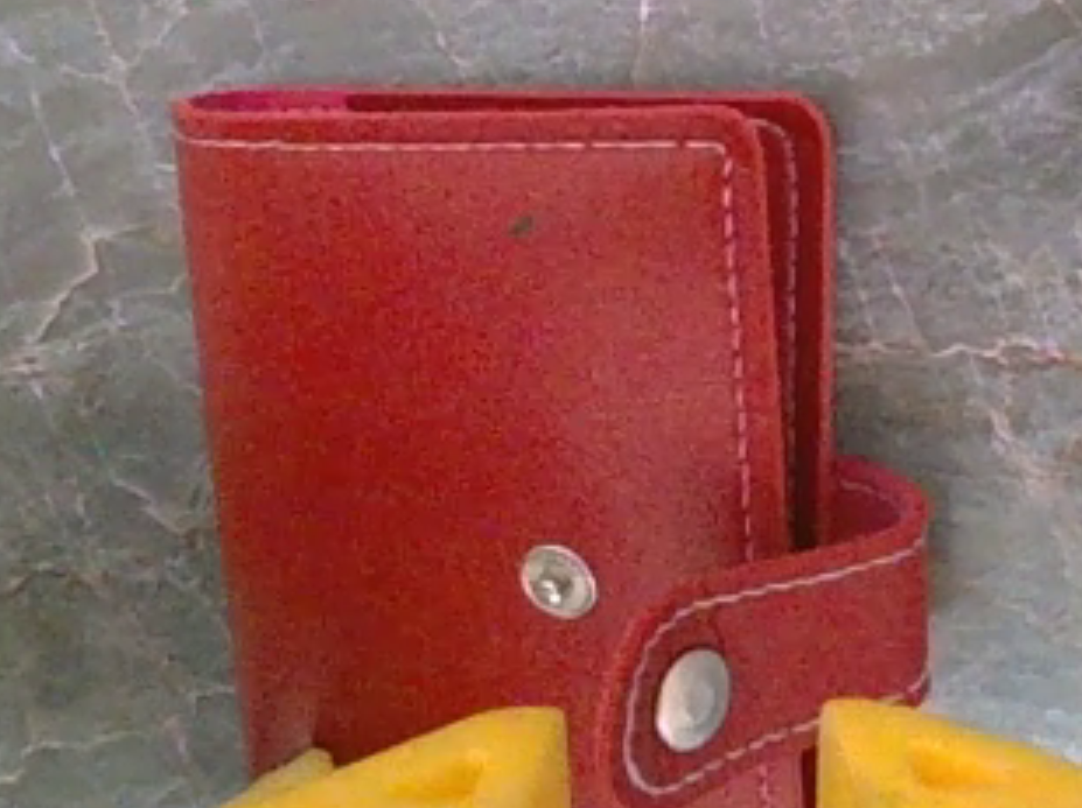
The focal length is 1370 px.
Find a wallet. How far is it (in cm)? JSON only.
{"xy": [516, 327], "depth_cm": 14.3}
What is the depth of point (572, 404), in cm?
14.3
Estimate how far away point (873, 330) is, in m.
0.15
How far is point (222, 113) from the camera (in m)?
0.15
